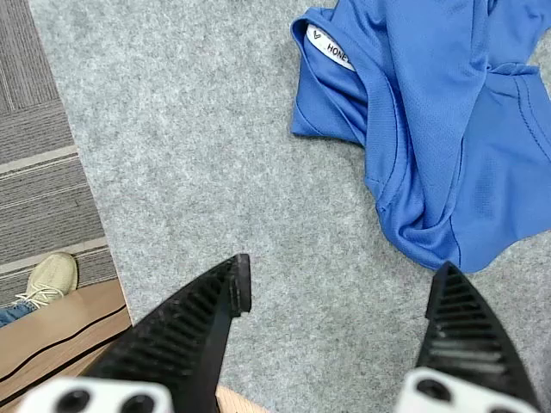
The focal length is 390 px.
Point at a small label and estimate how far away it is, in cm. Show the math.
Position in the image: (318, 38)
Opposite edges: (307, 29), (353, 67)
Apparent size = sqrt((353 - 307)**2 + (67 - 29)**2) = 60 px
True size ~ 3.5 cm
Distance from the camera = focal length * true size / apparent size = 390 * 3.5 / 60 = 22.8 cm
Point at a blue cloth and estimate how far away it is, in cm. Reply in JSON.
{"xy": [444, 105], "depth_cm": 22.1}
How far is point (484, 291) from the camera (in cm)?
25.1
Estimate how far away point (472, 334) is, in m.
0.09
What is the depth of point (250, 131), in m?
0.26
